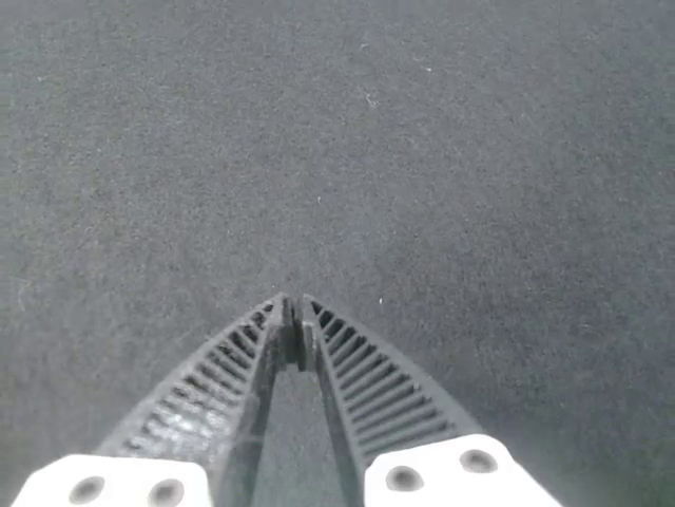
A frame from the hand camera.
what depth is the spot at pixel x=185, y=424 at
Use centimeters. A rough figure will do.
9 cm.

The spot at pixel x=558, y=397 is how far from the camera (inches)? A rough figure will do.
The camera is 6 in from the spot at pixel x=558, y=397.

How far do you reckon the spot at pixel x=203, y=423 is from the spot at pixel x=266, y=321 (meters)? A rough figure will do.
0.04 m or so.

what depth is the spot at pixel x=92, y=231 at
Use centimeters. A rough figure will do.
Close to 20 cm.

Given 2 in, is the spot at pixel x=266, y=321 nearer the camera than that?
no

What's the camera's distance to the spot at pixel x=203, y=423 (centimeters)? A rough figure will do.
It's roughly 9 cm from the lens.

